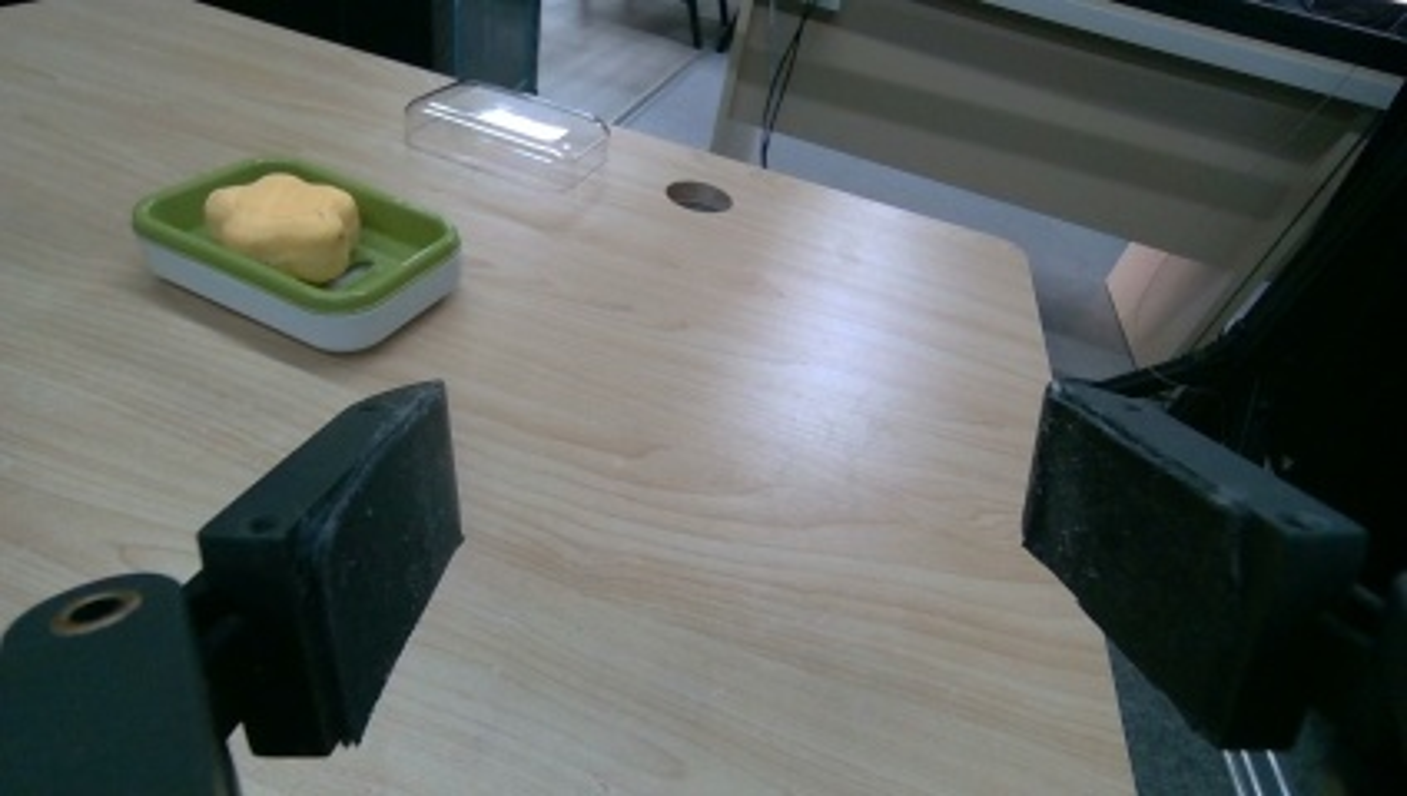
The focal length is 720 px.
Q1. Which side of the yellow soap do I nudge, left or right, so it ends up closer to the middle of the image?
A1. left

Q2. Nudging the green soap dish at pixel (343, 313) so it sits nearer the image's vertical centre line means moving it which way, right or left?
A2. right

